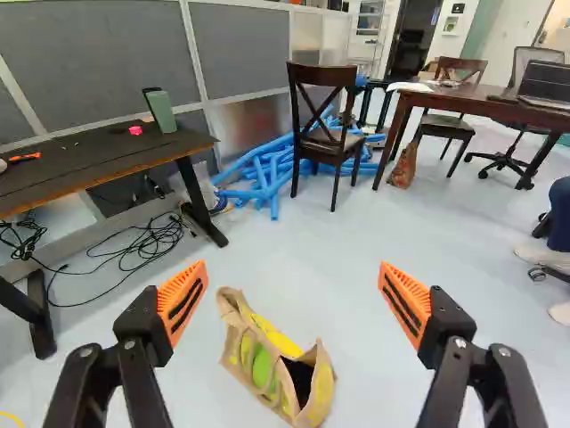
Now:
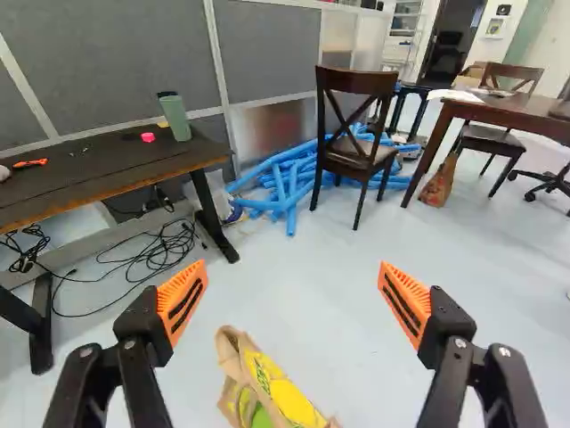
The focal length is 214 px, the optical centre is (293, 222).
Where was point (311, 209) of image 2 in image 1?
[292, 195]
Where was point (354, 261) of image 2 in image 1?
[333, 237]
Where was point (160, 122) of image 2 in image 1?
[146, 117]
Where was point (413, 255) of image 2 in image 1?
[384, 229]
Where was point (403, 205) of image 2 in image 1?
[373, 188]
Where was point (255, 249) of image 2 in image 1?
[242, 234]
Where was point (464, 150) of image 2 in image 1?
[424, 136]
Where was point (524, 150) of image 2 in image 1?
[473, 133]
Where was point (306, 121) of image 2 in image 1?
[282, 116]
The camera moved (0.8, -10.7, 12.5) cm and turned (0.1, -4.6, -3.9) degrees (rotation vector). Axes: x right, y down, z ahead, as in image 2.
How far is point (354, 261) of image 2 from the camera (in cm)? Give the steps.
Match in image 1: (333, 237)
Lens distortion: small
Corrected for the turn = (333, 237) rotated by (-0.1, 4.6, 3.9) degrees = (350, 241)
Shift in y = 241 - 261 = -20 px
Pixels from centre = 241 - 222 = 19 px
Depth = (focal length * move down - pixels from centre * move ahead) / shift = (214 * (-10.7) - 19 * 12.5) / (-20) = (-2289.8 - 237.5) / (-20) = -2527.3 / (-20) = 126.4 cm
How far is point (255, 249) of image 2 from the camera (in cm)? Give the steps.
Match in image 1: (242, 234)
Lens distortion: small
Corrected for the turn = (242, 234) rotated by (-0.1, 4.6, 3.9) degrees = (259, 231)
Shift in y = 231 - 249 = -18 px
Pixels from centre = 231 - 222 = 9 px
Depth = (focal length * move down - pixels from centre * move ahead) / shift = (214 * (-10.7) - 9 * 12.5) / (-18) = (-2289.8 - 112.5) / (-18) = -2402.3 / (-18) = 133.5 cm
